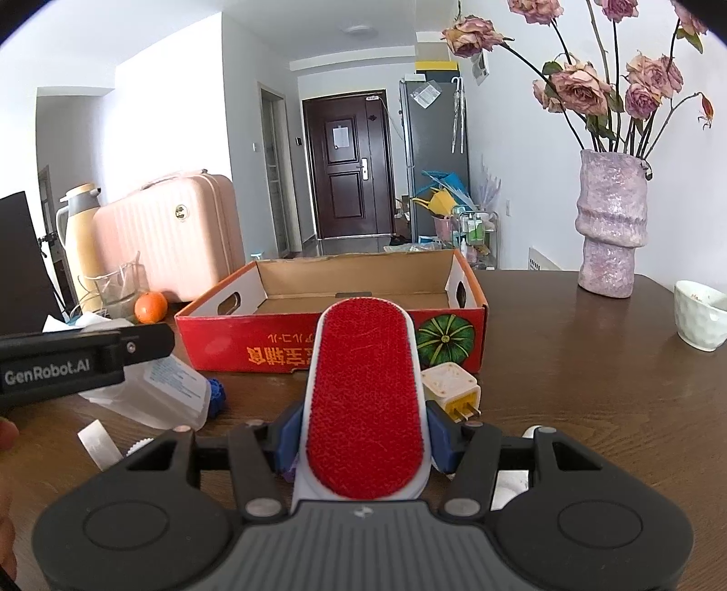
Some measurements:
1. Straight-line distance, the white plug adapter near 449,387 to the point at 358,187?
15.3 feet.
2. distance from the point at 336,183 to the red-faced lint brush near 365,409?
15.8 feet.
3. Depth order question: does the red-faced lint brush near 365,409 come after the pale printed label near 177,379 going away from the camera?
Nope.
